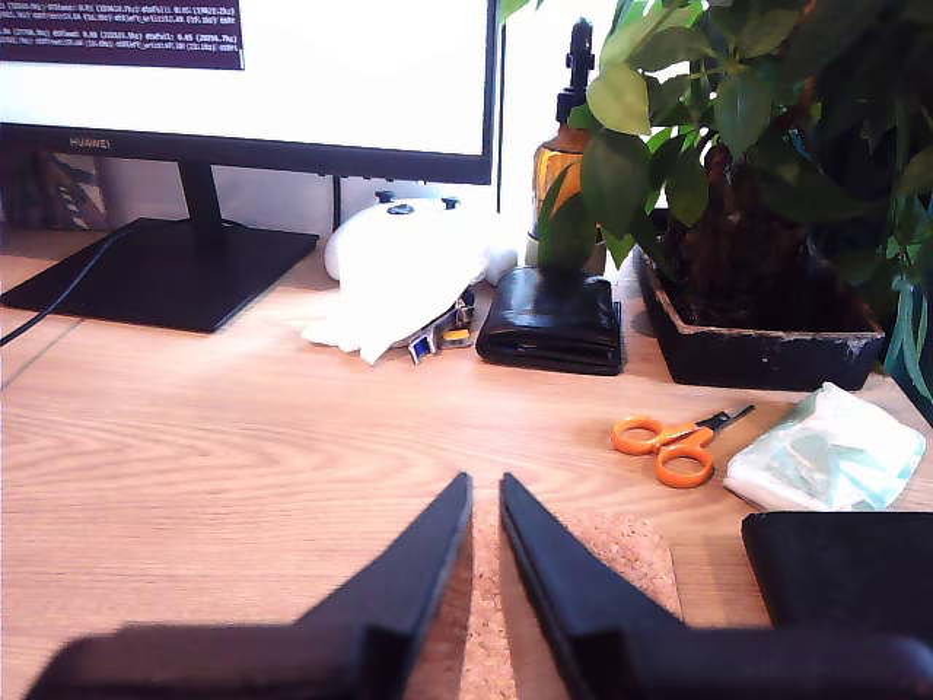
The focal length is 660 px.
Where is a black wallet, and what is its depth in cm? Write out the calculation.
Location: (553, 318)
Opposite edges: (489, 313), (621, 327)
Apparent size = √((621 − 489)² + (327 − 313)²) = 133 px
Actual size ≈ 8.8 cm
Depth = focal length × actual size / apparent size = 660 × 8.8 / 133 = 43.7 cm
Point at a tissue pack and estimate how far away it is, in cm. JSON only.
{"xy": [824, 451], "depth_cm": 31.8}
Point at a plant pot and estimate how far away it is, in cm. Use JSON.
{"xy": [758, 343], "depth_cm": 39.3}
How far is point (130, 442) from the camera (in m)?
0.363
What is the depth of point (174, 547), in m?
0.300
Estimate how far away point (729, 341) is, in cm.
39.5
